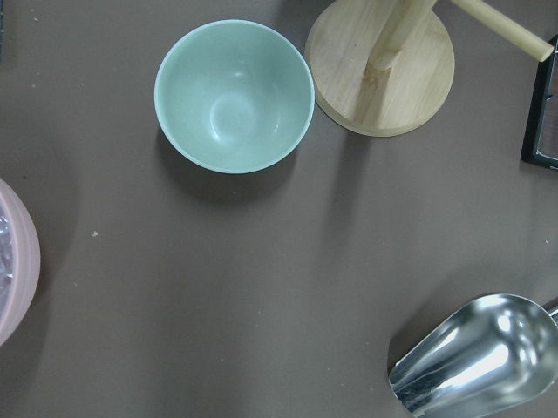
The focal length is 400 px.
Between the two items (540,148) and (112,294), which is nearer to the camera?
(112,294)

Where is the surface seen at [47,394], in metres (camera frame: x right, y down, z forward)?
(-0.209, 0.168, 0.361)

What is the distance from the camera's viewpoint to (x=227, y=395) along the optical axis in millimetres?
368

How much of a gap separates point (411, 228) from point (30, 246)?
1.094 ft

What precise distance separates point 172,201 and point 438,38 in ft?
1.01

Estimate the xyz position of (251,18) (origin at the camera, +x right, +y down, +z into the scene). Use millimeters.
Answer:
(-29, -191, 406)

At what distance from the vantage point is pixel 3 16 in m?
0.40

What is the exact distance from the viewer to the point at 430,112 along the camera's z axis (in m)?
0.40

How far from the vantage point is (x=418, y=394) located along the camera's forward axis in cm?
36.6

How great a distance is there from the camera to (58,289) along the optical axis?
14.59 inches

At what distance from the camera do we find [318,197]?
1.280 feet

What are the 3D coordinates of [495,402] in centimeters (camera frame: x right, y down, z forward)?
(19.2, 17.4, 35.7)

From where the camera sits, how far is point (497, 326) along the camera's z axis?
36.3cm

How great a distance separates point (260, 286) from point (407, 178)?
7.00 inches

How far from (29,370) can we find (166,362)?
12.3 cm

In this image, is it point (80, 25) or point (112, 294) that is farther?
point (80, 25)

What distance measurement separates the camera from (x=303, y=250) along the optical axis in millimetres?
384

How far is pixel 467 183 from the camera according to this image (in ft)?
1.31

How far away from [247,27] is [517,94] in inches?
11.04
